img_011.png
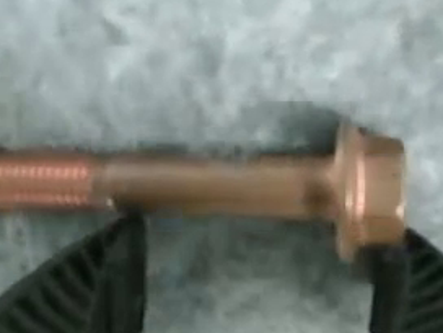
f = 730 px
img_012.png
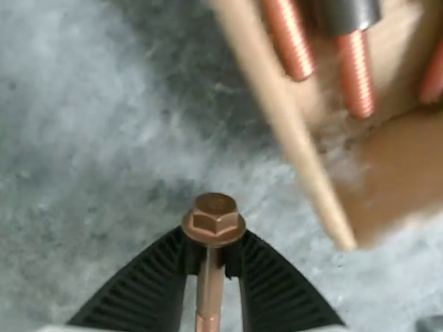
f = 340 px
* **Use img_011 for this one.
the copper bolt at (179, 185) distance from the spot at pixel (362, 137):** 2.8 centimetres.
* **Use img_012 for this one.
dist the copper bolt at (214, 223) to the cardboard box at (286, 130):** 4.6 centimetres.
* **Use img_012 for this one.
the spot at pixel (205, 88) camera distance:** 11.3 centimetres.
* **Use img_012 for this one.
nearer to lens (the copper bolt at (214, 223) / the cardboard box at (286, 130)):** The cardboard box.
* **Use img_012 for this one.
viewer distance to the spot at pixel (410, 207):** 7.7 centimetres.
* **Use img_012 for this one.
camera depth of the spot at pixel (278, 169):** 12.3 centimetres.
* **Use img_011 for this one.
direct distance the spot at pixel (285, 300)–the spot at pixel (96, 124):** 4.3 centimetres.
